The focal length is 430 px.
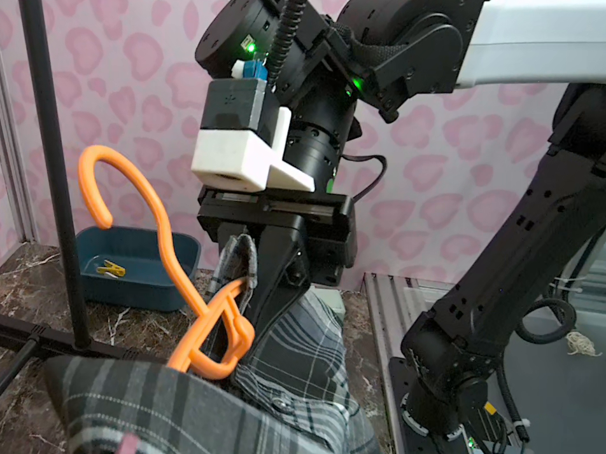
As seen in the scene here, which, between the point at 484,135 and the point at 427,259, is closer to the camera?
the point at 484,135

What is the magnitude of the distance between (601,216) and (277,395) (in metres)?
0.34

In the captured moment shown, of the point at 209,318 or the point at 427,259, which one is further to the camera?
the point at 427,259

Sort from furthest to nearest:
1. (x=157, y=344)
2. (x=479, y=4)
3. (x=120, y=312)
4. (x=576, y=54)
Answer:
(x=120, y=312) > (x=157, y=344) > (x=576, y=54) > (x=479, y=4)

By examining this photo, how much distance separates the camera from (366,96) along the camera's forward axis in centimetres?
33.3

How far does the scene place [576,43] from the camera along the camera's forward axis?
371 mm

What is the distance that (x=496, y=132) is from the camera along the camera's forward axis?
0.79 metres

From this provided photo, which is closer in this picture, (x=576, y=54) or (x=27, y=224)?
(x=576, y=54)

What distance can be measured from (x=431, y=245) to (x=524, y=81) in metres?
0.52

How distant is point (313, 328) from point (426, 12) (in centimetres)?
20.5

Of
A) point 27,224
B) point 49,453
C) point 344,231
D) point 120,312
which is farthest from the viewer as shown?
point 27,224

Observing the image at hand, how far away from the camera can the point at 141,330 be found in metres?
0.65

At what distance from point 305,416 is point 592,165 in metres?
0.33

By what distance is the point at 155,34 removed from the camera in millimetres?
692

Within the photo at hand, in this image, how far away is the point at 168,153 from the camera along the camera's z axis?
0.79m

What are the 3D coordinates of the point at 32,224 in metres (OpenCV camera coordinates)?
(-0.597, -0.012, 0.838)

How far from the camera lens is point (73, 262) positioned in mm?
483

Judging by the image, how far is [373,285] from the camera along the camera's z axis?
34.07 inches

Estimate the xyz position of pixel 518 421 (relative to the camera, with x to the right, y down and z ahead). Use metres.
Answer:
(0.256, 0.234, 0.630)

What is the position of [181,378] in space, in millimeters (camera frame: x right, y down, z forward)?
(-37, 44, 126)

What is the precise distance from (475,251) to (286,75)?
2.201 feet

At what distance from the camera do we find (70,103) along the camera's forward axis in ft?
2.42

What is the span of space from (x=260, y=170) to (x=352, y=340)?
21.90 inches
